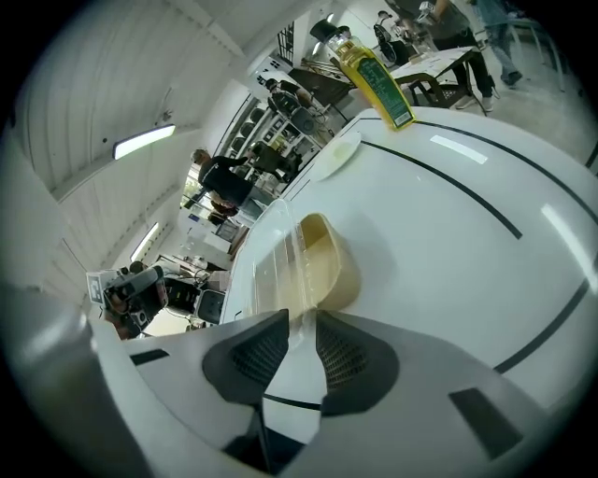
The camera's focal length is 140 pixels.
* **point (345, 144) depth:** 0.9 feet
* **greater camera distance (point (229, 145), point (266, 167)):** point (229, 145)
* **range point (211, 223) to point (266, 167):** 15.1 feet
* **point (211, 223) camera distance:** 18.0 feet
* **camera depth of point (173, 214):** 13.1 feet
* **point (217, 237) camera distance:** 17.5 feet
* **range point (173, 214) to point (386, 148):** 19.9 feet
